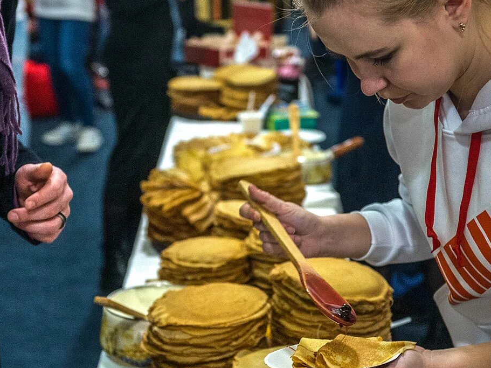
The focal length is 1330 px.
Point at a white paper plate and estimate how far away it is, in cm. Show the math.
Position in the image: (287, 365)
Edges: (265, 363), (394, 360)
Apparent span = sqrt((394 - 265)**2 + (363 - 360)**2) = 129 px
Physical span ~ 15.7 cm
Distance from the camera = focal length * physical span / apparent span = 1330 * 15.7 / 129 = 161.9 cm
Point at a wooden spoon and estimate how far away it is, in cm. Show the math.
Position in the image: (305, 270)
Edges: (239, 182), (348, 324)
Apparent span = sqrt((348 - 239)**2 + (324 - 182)**2) = 179 px
Physical span ~ 23.0 cm
Distance from the camera = focal length * physical span / apparent span = 1330 * 23.0 / 179 = 170.9 cm
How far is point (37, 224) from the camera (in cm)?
178.2
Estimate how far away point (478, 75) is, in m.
1.569
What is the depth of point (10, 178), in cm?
183.1
